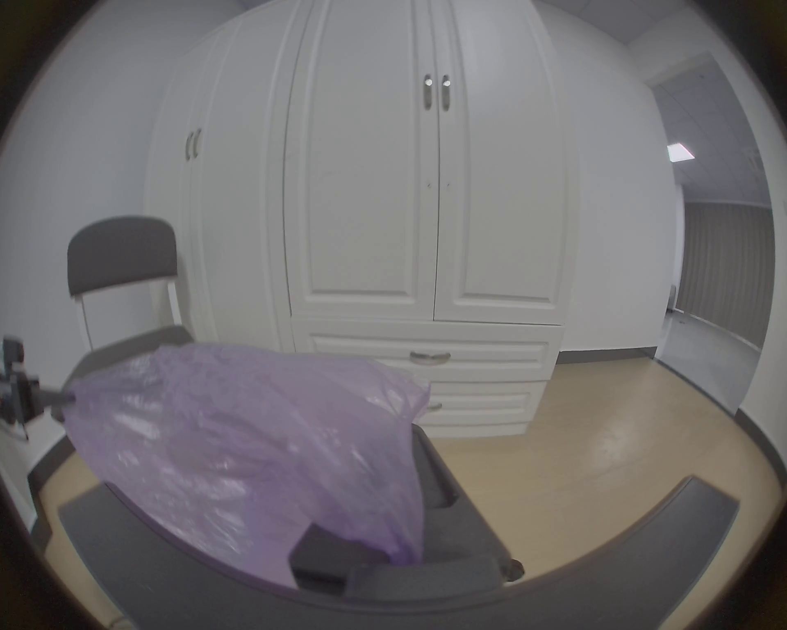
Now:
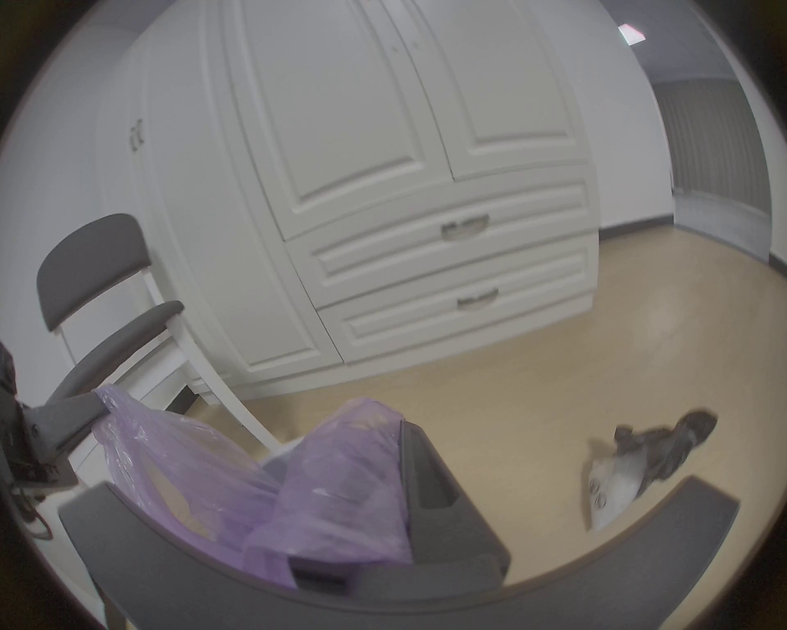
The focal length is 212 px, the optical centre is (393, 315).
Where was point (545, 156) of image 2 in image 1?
[519, 317]
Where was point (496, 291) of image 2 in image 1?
[440, 405]
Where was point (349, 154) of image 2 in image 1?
[360, 273]
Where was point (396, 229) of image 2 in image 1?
[377, 342]
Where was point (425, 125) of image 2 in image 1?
[427, 271]
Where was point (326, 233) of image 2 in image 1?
[324, 325]
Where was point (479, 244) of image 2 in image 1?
[437, 371]
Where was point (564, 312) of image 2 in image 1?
[496, 431]
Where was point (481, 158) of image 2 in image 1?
[461, 309]
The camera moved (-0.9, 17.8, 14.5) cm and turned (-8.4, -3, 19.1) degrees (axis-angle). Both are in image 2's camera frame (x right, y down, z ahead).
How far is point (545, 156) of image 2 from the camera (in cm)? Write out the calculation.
Match in image 1: (519, 317)
Lens distortion: too large to triangulate
Depth ≈ 34.7 cm
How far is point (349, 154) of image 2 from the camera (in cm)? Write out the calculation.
Match in image 1: (360, 273)
Lens distortion: too large to triangulate
Depth ≈ 36.7 cm
